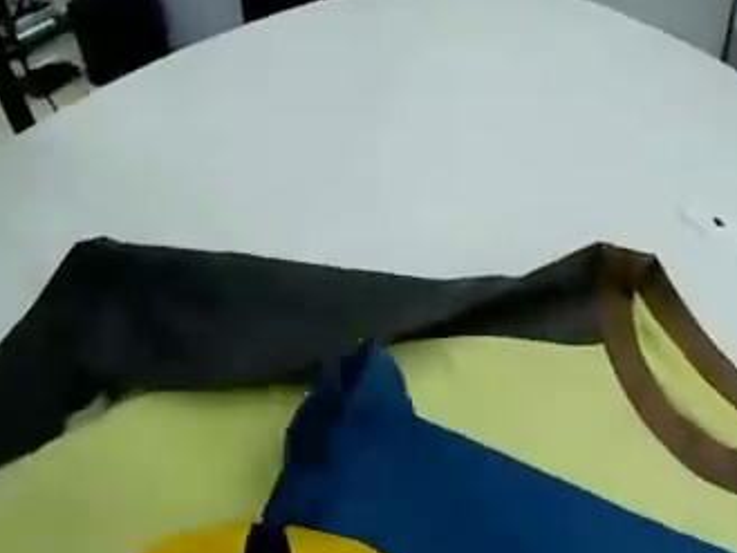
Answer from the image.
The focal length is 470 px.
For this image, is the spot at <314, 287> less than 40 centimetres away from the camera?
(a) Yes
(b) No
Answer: a
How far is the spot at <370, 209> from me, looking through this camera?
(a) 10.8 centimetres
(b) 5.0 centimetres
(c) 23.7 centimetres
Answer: c
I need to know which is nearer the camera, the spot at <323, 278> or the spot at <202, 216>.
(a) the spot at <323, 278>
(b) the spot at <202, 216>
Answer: a
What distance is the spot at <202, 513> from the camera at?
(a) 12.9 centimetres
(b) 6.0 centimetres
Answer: a
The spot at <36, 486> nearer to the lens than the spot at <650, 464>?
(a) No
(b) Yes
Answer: b
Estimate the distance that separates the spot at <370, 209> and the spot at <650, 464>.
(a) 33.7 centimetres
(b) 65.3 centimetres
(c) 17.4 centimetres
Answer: c
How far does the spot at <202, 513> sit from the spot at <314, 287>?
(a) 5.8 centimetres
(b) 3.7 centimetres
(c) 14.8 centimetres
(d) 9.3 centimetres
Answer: d
